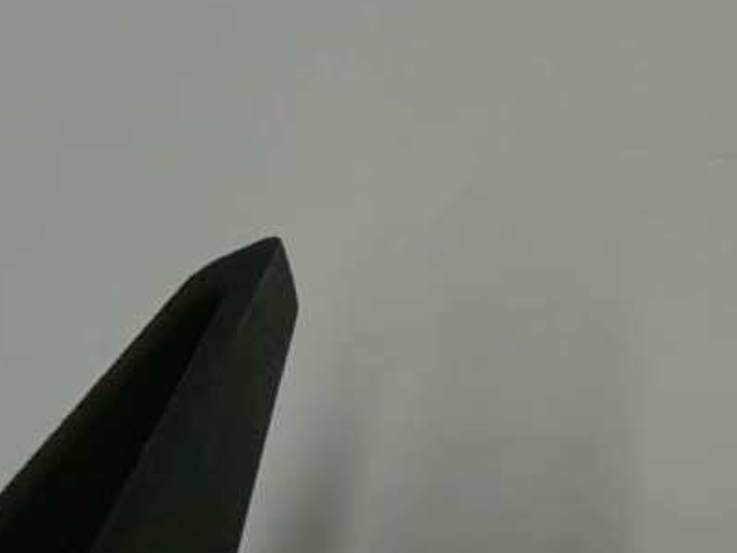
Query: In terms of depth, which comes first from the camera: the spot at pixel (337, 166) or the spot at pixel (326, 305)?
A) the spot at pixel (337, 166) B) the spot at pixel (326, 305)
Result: B
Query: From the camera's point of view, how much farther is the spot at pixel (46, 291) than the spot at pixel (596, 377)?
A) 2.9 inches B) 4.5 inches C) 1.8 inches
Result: C
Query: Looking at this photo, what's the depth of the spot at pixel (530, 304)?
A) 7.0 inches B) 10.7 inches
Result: B
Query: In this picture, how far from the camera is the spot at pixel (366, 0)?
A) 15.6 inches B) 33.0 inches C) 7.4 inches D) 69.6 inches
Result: A
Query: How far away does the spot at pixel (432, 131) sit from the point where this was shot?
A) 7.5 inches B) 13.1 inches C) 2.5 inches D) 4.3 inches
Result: B
